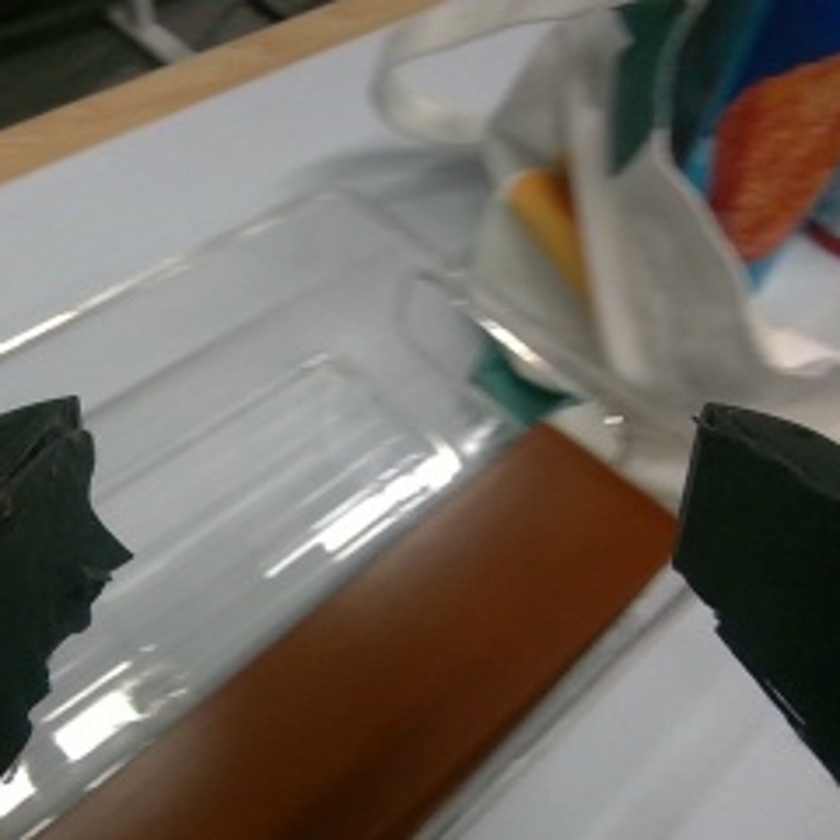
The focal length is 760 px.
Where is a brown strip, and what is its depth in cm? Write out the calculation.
Position in the image: (327, 747)
Edges: (309, 618), (452, 790)
Span in the image = √((452 - 309)² + (790 - 618)²) = 224 px
Physical span ≈ 4.5 cm
Depth = focal length · physical span / span in the image = 760 · 4.5 / 224 = 15.3 cm
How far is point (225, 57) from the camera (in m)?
0.486
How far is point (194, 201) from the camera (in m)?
0.363
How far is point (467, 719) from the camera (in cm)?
15.6
